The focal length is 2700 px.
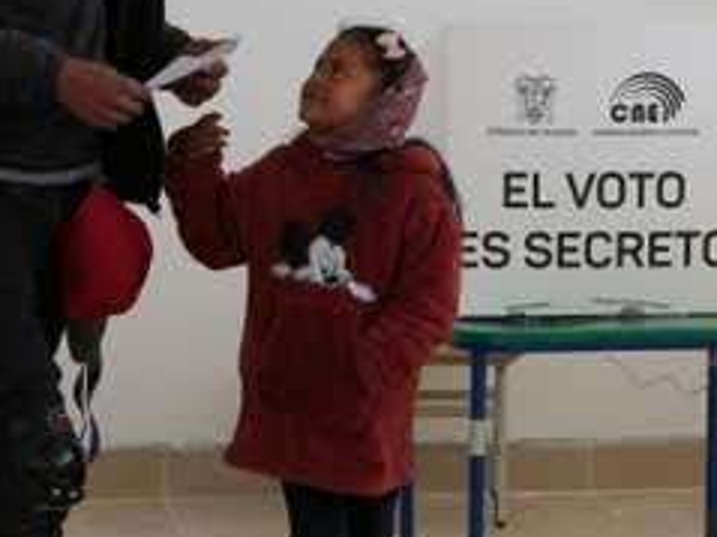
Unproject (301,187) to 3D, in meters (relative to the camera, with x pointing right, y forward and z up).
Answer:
(-0.09, 4.12, 0.12)

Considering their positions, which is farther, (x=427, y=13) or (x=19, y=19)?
(x=427, y=13)

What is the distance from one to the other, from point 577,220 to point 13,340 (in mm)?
1160

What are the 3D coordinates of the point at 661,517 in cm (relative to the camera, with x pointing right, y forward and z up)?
(67, 594, -55)

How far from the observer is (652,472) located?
6.21m

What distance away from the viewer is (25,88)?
3717mm

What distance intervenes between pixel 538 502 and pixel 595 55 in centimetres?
175

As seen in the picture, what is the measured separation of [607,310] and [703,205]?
9.7 inches

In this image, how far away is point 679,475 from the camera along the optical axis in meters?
6.21

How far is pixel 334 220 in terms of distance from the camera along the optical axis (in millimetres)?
4068

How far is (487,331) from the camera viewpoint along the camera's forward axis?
4.57 metres

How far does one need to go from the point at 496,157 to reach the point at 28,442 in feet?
3.62

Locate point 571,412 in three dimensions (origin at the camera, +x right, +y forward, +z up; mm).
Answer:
(490, 6218, -331)

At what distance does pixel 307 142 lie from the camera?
416 cm

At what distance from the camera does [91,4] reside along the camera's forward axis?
13.0 ft

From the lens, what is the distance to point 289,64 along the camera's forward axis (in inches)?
237

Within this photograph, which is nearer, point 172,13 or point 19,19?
point 19,19

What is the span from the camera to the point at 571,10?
6.08 meters

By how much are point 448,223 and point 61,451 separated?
0.69m

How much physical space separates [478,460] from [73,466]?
90 centimetres
